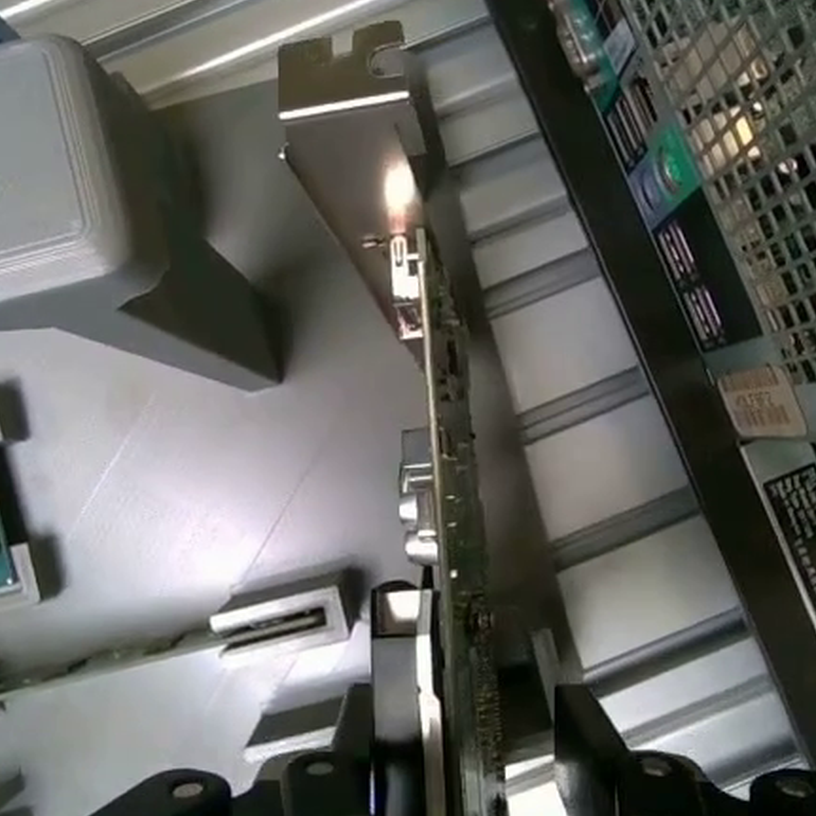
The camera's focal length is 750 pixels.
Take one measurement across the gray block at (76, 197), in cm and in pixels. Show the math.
Physical size: about 3.4 cm
Opposite edges: (48, 327), (105, 70)
Size in the image = sqrt((105 - 48)^2 + (327 - 70)^2) = 263 px
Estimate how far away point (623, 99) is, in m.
0.190
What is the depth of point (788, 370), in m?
0.164
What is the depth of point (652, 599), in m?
0.223
